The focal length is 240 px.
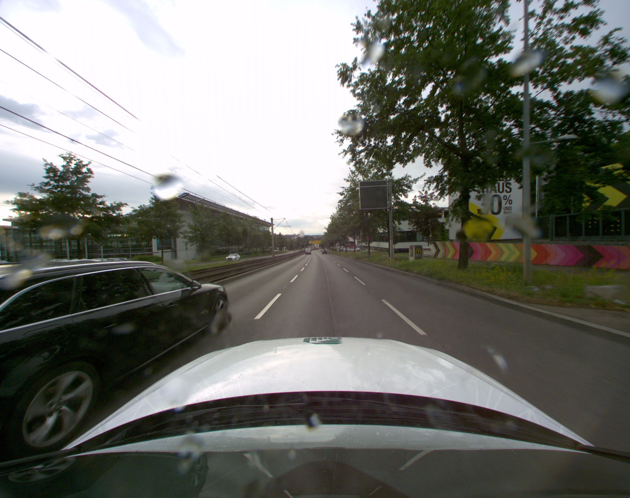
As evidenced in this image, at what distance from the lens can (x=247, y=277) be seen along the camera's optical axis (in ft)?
42.9

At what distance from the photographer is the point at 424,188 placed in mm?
10907

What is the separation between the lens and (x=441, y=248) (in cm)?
2342

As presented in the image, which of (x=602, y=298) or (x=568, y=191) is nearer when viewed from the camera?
(x=602, y=298)

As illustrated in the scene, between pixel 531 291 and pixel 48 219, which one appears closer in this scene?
pixel 531 291

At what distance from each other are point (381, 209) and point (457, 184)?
13.0m

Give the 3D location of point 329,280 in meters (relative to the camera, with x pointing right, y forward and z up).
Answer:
(0.49, 11.48, -1.58)

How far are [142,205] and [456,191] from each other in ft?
135

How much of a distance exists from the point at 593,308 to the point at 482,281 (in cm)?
307

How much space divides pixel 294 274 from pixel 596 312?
12130 mm

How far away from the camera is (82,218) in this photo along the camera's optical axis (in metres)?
23.6

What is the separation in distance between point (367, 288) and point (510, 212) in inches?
728

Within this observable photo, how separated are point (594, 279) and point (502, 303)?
2.92 meters

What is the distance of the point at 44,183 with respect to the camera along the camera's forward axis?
2226cm

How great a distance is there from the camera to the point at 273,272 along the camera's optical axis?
1577 centimetres

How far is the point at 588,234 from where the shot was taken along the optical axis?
1558cm

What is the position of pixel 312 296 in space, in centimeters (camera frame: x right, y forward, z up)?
(-22, 766, -156)

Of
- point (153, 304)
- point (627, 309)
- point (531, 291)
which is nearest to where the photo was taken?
point (153, 304)

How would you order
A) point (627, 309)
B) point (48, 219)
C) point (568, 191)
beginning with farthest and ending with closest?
point (48, 219), point (568, 191), point (627, 309)

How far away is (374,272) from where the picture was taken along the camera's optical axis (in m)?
15.1

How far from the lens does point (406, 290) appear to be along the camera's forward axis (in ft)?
27.6

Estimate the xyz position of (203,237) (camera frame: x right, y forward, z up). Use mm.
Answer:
(-23334, 47512, 2087)

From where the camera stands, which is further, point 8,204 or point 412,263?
point 8,204
